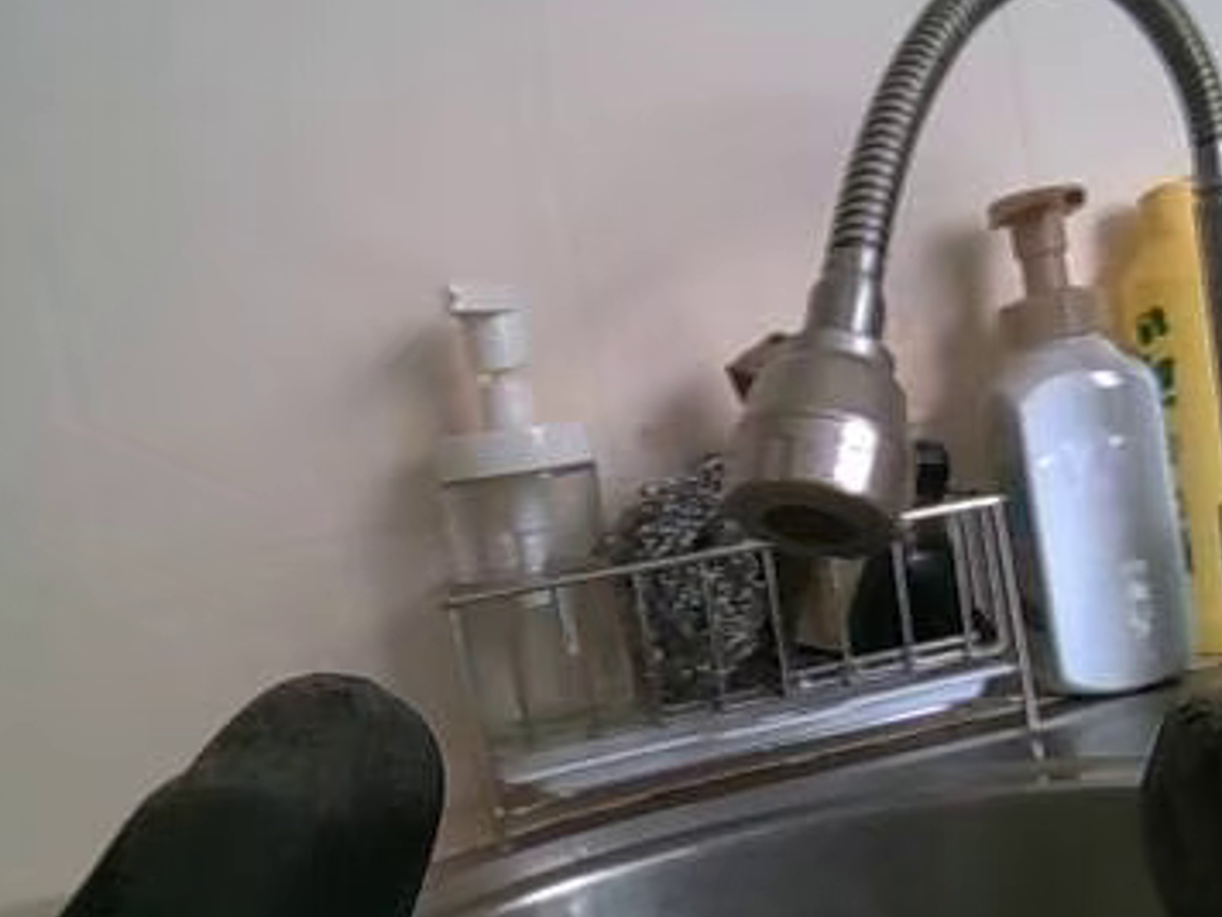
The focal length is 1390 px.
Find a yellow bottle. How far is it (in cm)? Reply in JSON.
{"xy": [1158, 286], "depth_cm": 54.1}
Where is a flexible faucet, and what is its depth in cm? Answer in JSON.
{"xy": [822, 434], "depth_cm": 28.9}
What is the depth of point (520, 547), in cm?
49.1
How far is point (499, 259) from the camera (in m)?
0.53
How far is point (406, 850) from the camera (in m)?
0.10
